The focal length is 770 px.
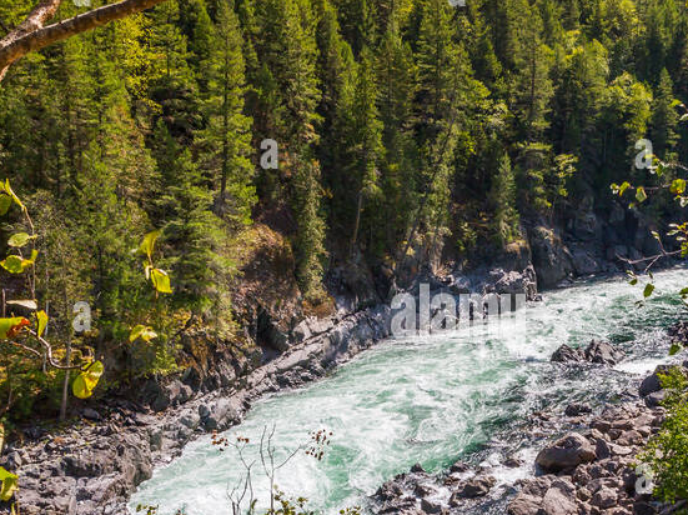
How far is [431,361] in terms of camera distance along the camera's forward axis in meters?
26.5

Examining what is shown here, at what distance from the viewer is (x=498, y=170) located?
135 ft

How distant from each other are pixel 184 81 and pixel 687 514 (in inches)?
974

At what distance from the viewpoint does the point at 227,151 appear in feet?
97.6

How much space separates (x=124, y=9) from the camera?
7.06ft

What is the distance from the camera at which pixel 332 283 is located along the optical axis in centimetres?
3298

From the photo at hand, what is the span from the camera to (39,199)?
22657 millimetres

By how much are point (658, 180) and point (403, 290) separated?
72.5 ft

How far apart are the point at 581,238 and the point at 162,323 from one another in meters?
28.7

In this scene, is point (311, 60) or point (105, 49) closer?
point (105, 49)

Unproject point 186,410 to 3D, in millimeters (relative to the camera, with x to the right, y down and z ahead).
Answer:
(-4464, 4513, 22800)

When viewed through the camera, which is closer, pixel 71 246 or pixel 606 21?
pixel 71 246

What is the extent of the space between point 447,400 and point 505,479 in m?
5.31

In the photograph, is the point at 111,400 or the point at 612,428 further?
the point at 111,400

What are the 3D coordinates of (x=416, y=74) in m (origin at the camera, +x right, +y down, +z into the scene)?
(3.85, -8.92, 40.08)

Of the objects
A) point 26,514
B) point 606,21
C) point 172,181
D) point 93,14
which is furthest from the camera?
point 606,21

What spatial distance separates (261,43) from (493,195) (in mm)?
14272

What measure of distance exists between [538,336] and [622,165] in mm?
25502

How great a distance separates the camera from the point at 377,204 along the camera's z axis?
3632 cm

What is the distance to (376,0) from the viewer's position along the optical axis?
4625 centimetres

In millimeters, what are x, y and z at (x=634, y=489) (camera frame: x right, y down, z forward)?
(6239, 4937, 15304)

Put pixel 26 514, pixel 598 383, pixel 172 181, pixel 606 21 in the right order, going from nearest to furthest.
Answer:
pixel 26 514 < pixel 598 383 < pixel 172 181 < pixel 606 21

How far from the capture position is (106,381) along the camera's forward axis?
22737 millimetres
